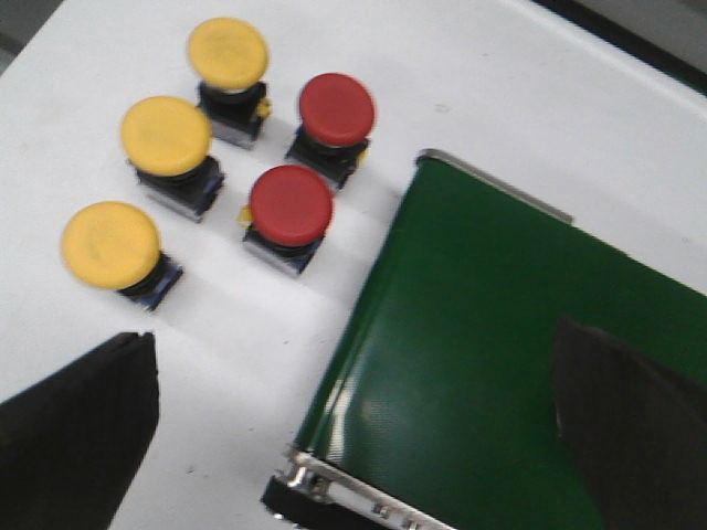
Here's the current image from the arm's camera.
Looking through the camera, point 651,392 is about 76 mm away.
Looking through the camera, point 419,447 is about 227 mm away.
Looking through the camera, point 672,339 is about 261 mm away.
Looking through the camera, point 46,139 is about 303 mm away.
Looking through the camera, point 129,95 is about 319 mm away.
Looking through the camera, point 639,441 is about 77 mm away.
